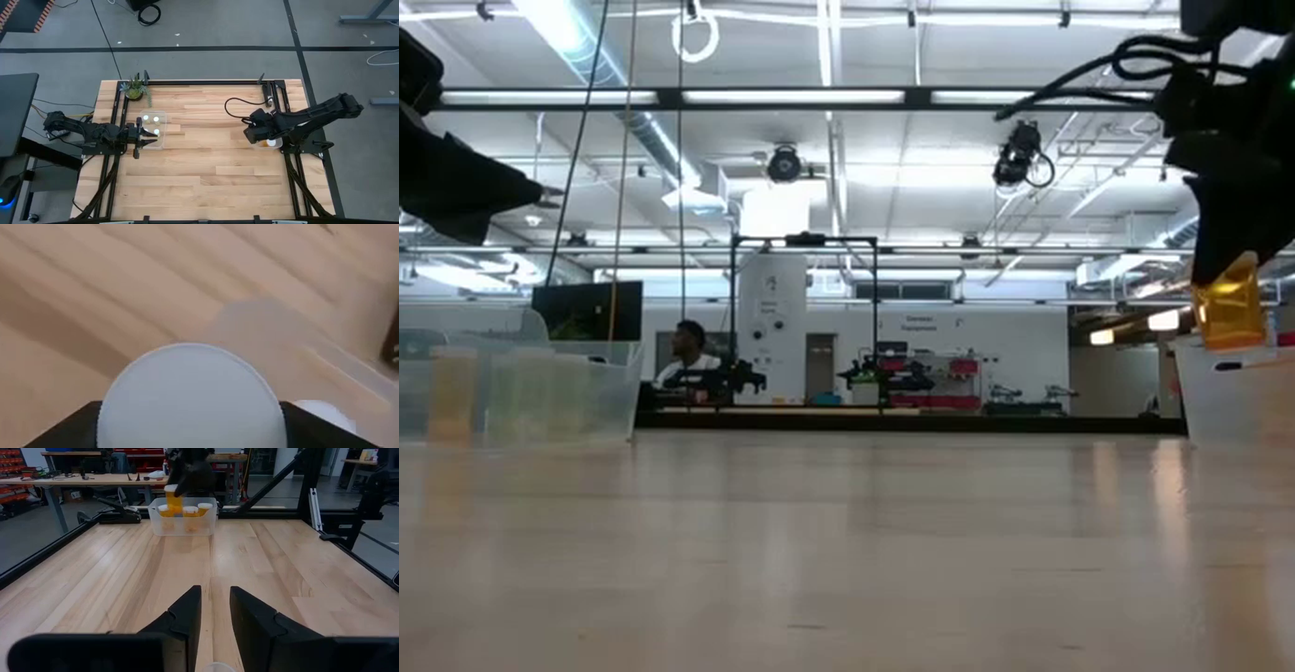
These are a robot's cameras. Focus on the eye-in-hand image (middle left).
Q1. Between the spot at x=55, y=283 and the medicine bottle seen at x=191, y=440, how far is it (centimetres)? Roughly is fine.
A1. Roughly 18 cm

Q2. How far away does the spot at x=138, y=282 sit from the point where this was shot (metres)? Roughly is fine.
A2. Roughly 0.25 m

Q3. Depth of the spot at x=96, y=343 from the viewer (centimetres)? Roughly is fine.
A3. Roughly 23 cm

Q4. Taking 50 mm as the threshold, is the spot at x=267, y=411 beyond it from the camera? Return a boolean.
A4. True

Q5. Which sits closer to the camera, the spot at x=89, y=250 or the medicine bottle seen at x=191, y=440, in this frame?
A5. The medicine bottle seen at x=191, y=440

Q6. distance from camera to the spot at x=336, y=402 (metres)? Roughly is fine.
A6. Roughly 0.26 m

